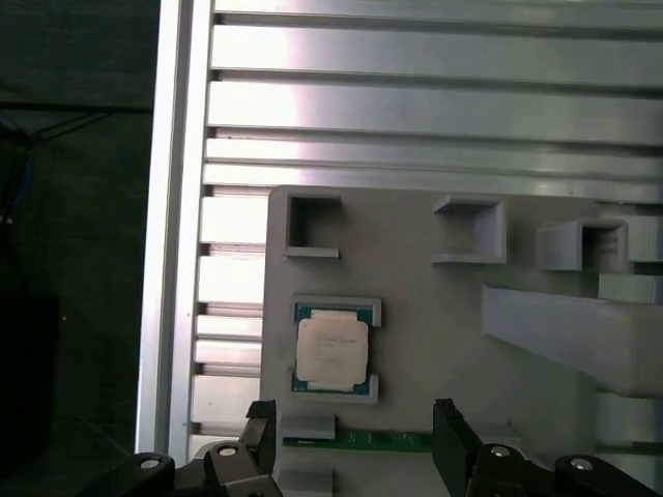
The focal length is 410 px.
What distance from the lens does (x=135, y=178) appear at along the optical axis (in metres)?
1.139

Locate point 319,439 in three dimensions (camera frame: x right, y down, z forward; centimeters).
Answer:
(-0.6, 11.1, 24.3)

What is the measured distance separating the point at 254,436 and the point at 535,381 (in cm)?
21.6

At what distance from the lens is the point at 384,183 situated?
0.909 feet

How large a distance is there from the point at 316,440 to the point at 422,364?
0.266 feet

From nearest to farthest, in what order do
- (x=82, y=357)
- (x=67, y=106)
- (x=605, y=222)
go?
(x=605, y=222)
(x=67, y=106)
(x=82, y=357)

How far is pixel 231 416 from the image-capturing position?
0.273 meters

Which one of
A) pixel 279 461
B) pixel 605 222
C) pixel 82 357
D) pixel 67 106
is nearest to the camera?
pixel 605 222

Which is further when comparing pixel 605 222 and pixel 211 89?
pixel 211 89

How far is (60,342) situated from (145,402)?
3.463ft

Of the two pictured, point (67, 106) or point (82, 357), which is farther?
point (82, 357)

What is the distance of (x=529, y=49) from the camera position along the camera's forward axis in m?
0.278

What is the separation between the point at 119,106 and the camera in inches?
41.87

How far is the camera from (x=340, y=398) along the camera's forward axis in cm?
25.4

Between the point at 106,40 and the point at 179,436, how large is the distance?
4.137 feet

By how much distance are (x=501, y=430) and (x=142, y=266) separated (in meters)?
1.075

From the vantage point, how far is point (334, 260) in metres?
0.268

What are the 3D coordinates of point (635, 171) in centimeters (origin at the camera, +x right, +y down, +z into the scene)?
(20.7, -5.5, 27.4)

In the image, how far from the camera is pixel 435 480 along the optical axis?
0.263m

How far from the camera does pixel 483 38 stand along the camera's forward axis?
10.97 inches

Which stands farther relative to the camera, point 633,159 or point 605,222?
point 633,159

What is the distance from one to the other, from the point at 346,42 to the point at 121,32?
116.5cm

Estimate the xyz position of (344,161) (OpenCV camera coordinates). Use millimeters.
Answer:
(10, -62, 278)
